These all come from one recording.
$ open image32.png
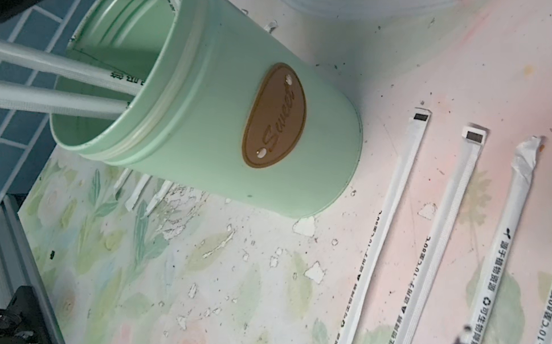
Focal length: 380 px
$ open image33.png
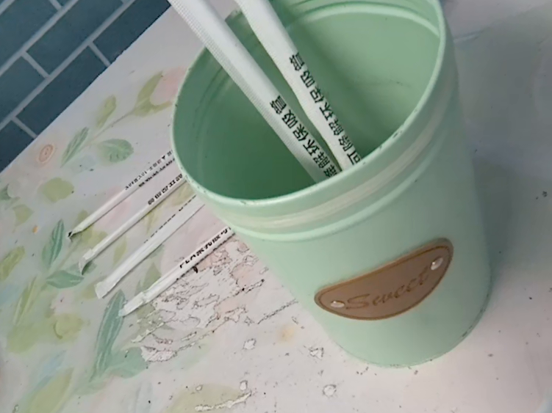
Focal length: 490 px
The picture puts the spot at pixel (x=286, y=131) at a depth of 22.2 centimetres.
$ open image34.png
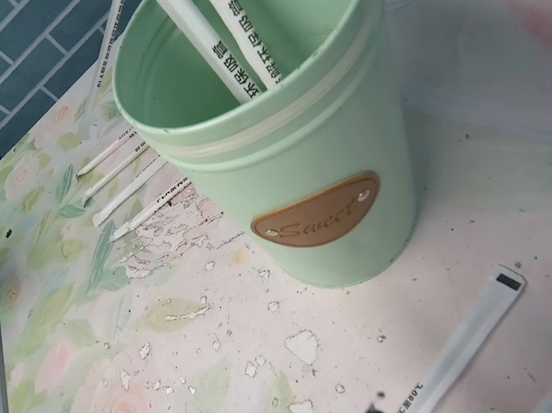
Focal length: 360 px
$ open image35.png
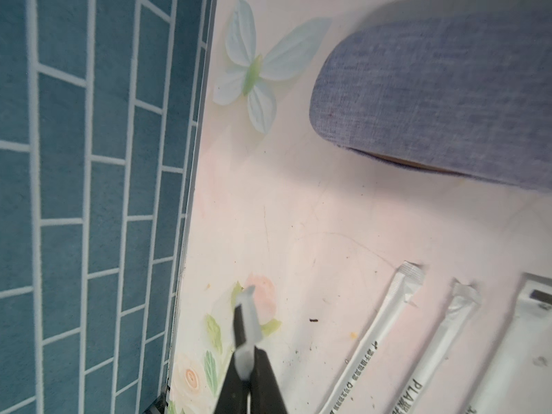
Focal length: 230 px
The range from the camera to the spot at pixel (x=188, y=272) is 26.4 centimetres.
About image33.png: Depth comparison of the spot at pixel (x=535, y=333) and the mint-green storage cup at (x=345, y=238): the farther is the spot at pixel (x=535, y=333).
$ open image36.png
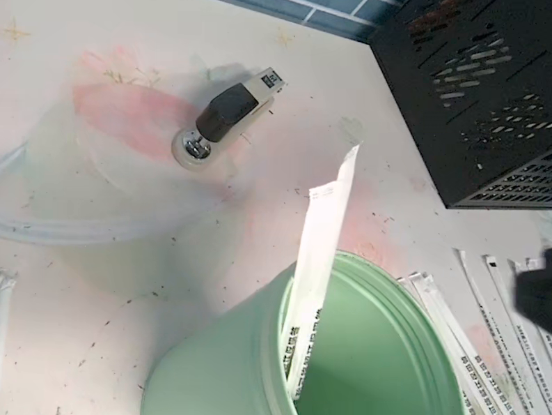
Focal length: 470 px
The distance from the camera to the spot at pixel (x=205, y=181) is 41.3 centimetres.
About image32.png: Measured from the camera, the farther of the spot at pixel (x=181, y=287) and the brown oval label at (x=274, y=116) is the spot at pixel (x=181, y=287).
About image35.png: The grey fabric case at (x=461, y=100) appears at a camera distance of 11.3 centimetres.
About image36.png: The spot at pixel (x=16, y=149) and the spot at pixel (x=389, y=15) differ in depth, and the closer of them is the spot at pixel (x=16, y=149).
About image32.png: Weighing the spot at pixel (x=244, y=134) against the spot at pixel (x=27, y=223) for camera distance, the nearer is the spot at pixel (x=244, y=134).
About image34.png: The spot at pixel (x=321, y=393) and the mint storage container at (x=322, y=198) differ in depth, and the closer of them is the mint storage container at (x=322, y=198).
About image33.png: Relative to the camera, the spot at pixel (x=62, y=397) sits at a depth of 36.3 centimetres.
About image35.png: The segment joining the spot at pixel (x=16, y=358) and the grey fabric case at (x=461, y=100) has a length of 39.8 centimetres.
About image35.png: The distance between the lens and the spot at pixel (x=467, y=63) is 11.3 centimetres.
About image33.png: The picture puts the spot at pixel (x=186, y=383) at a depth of 32.2 centimetres.
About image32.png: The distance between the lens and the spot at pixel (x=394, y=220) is 25.2 centimetres.
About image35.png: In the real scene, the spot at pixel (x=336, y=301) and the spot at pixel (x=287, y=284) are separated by 4.2 centimetres, point to point.
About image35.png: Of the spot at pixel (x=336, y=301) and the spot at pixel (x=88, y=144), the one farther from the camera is the spot at pixel (x=88, y=144).
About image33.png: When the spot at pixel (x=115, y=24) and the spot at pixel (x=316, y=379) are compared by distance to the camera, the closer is the spot at pixel (x=316, y=379).
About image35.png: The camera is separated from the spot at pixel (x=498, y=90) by 10.8 centimetres.
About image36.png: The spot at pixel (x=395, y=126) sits 63.8 centimetres from the camera.
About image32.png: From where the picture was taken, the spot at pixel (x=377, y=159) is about 27.3 centimetres away.
